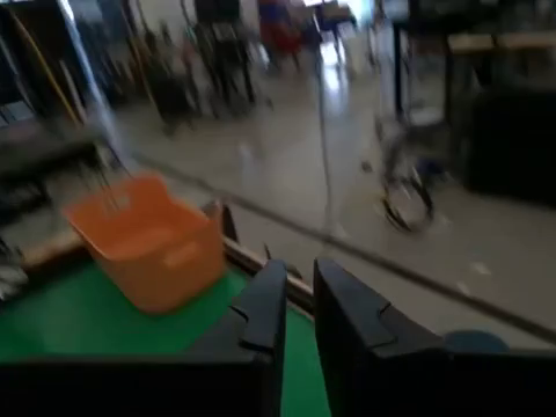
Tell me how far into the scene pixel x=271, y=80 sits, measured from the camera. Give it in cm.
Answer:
Depth: 525.2 cm.
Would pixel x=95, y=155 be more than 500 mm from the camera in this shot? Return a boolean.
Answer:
true
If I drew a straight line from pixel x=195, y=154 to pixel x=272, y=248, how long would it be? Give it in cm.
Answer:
Roughly 196.5 cm in a straight line.
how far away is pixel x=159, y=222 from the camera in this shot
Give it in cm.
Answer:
Pixel x=159, y=222 sits about 72.8 cm away.
